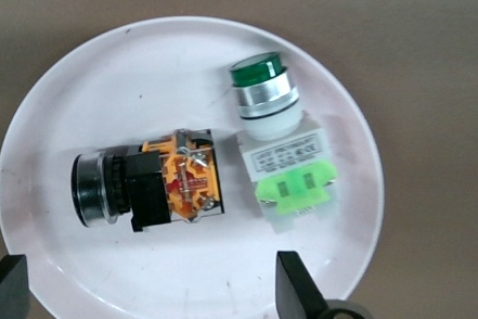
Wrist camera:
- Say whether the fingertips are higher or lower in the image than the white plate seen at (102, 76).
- Lower.
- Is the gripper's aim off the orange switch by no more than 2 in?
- Yes.
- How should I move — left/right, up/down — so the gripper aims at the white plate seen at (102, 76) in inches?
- 1.1 in left and 2.8 in up.
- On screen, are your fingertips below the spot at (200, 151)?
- Yes.
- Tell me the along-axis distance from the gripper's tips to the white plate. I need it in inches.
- 1.7 in.
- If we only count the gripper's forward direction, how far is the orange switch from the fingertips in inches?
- 1.0 in.
